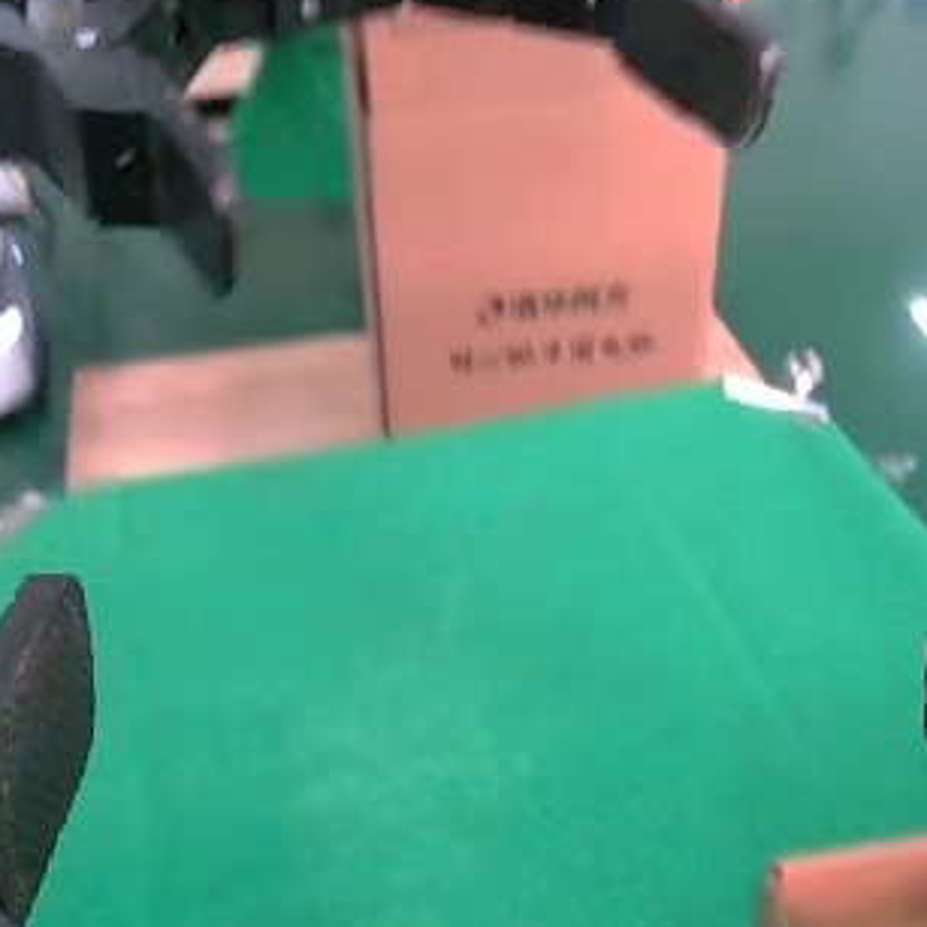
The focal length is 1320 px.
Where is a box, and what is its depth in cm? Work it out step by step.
Pixel: (545, 179)
Endpoints: (364, 224), (722, 197)
Size in the image = √((722 - 364)² + (224 - 197)²) = 359 px
Actual size ≈ 38.3 cm
Distance = focal length · actual size / size in the image = 1320 · 38.3 / 359 = 140.8 cm
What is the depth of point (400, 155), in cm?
136.5
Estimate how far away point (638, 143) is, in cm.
135.8
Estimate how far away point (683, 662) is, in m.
0.721
